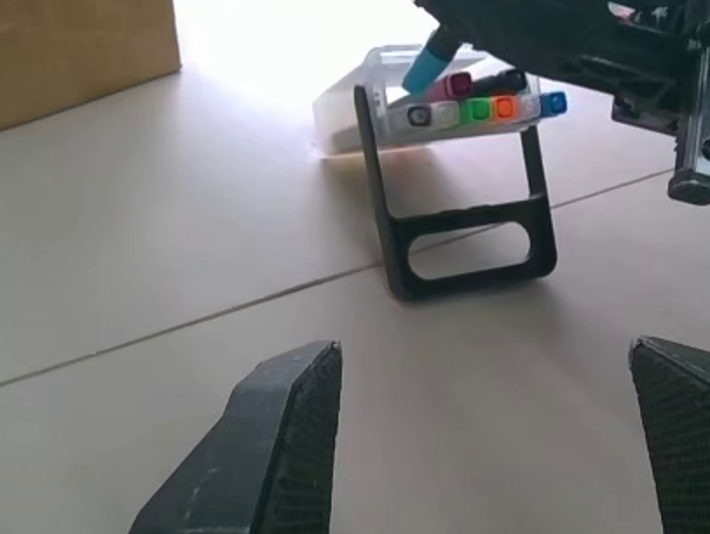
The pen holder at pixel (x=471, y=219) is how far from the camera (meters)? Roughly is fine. 0.31
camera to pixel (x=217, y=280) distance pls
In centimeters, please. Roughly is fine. 31
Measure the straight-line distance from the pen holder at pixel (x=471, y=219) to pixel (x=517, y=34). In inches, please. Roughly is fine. 5
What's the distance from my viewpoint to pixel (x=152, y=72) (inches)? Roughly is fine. 19
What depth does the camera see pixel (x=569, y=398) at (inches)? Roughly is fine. 10
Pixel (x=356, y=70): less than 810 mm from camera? yes
